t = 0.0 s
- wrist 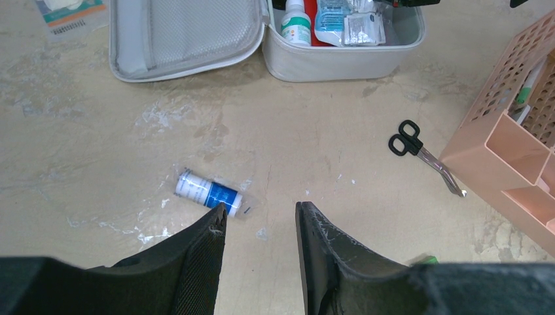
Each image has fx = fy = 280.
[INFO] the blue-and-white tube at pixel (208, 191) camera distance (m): 0.346
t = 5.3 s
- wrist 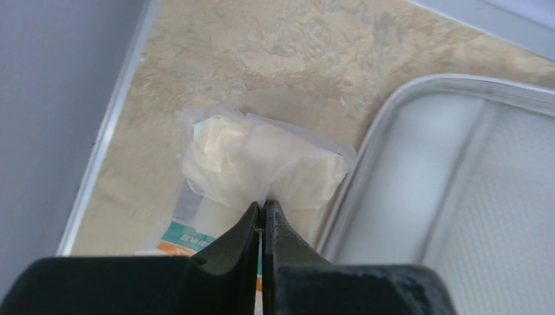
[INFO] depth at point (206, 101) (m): 0.192
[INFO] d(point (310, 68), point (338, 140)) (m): 0.054
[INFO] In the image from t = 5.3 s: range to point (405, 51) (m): 0.197
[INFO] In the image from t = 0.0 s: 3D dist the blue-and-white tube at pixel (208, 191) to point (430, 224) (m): 0.325
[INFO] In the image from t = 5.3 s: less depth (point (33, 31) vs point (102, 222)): point (33, 31)
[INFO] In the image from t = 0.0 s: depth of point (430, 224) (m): 0.417
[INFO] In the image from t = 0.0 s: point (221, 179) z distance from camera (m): 0.384
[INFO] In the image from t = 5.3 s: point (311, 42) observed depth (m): 0.194
